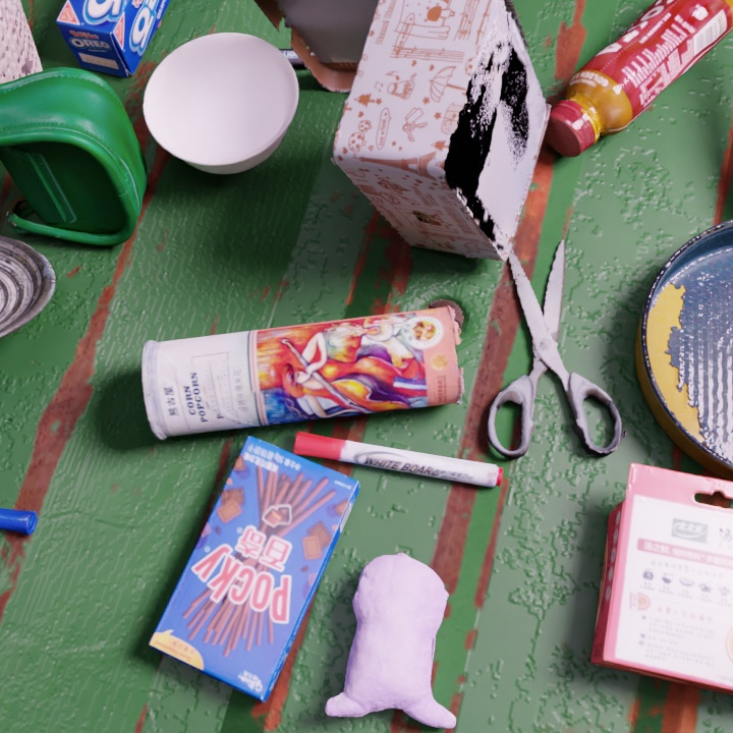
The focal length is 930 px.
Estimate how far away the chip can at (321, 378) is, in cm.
65.2
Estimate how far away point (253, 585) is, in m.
0.62
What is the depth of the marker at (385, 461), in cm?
65.1
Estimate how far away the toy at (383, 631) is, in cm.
60.1
